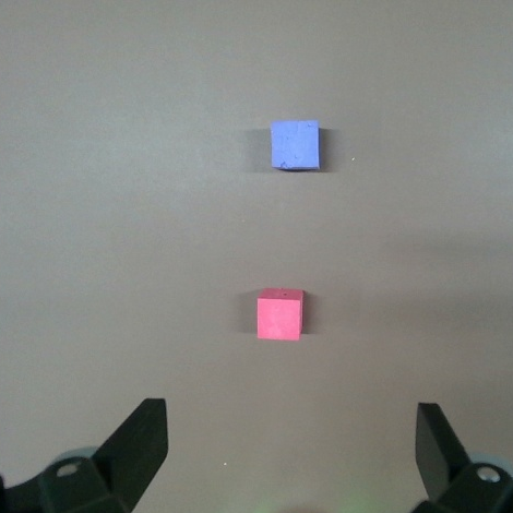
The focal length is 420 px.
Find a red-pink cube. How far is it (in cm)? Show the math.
Position in the image: (279, 306)
Edges: (258, 312), (301, 315)
Apparent span = sqrt((301 - 258)**2 + (315 - 312)**2) = 43 px
Physical span ~ 6.1 cm
Depth = focal length * physical span / apparent span = 420 * 6.1 / 43 = 59.6 cm
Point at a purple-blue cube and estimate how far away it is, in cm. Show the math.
Position in the image: (295, 136)
Edges: (294, 122), (296, 170)
Apparent span = sqrt((296 - 294)**2 + (170 - 122)**2) = 48 px
Physical span ~ 6.1 cm
Depth = focal length * physical span / apparent span = 420 * 6.1 / 48 = 53.4 cm
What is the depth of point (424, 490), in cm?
69.9
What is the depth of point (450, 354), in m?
0.658
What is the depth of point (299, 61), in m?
0.586
